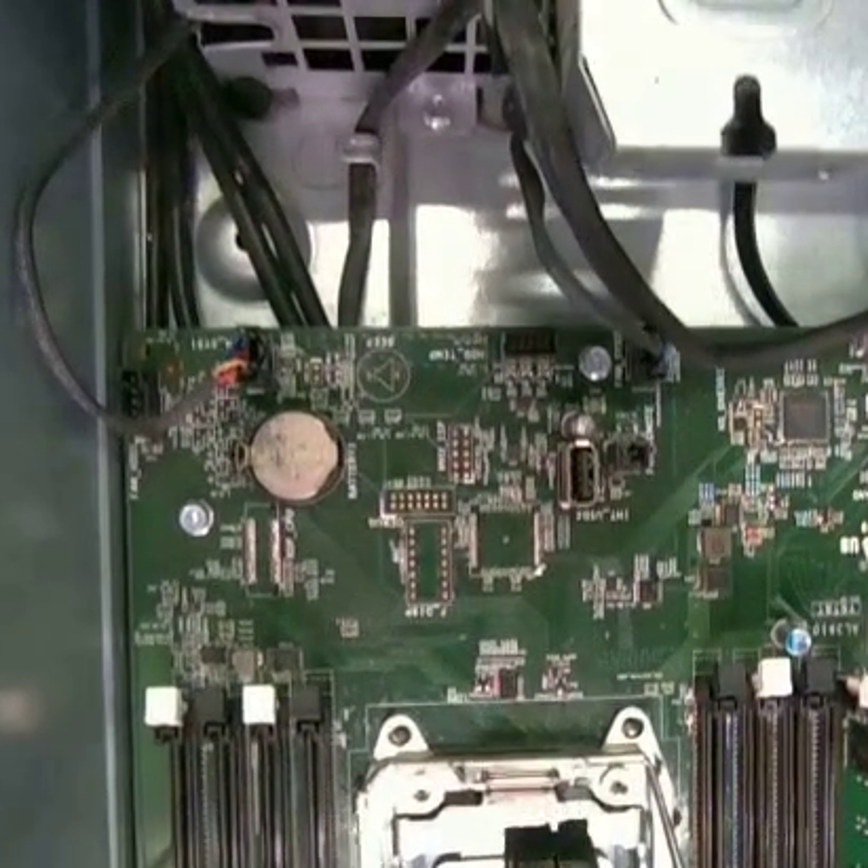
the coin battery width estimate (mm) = 21
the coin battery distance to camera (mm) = 191
